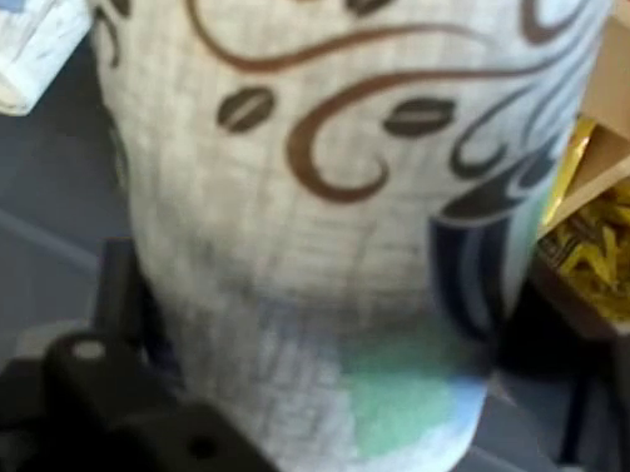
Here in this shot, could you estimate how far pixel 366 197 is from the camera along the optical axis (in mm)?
110

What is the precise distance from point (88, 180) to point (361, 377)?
0.38 m

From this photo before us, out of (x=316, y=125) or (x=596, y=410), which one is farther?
(x=596, y=410)

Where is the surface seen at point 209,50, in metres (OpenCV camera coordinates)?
(-0.011, -0.020, 0.096)

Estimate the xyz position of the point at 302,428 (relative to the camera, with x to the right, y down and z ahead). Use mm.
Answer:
(-2, 29, 143)

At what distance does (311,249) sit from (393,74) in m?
0.03

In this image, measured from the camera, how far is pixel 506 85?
0.10m

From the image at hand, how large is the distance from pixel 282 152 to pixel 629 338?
0.197ft

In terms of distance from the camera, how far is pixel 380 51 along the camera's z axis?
0.10 m

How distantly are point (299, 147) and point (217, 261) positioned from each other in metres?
0.02

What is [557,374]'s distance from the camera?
14.5 cm

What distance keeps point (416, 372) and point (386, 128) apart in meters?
0.05

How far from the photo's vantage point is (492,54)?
0.10m

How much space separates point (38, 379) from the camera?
0.394ft

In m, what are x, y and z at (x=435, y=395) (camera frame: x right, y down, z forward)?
(0.017, 0.024, 0.146)

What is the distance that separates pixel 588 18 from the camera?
103 mm

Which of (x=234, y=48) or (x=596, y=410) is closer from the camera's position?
(x=234, y=48)

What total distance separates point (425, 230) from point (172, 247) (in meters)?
0.03

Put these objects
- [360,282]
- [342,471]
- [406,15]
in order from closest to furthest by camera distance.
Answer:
1. [406,15]
2. [360,282]
3. [342,471]

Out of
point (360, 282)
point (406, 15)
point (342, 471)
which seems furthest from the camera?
point (342, 471)

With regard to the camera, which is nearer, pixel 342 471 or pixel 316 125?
pixel 316 125

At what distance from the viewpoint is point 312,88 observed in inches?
3.87

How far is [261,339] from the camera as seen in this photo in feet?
0.42
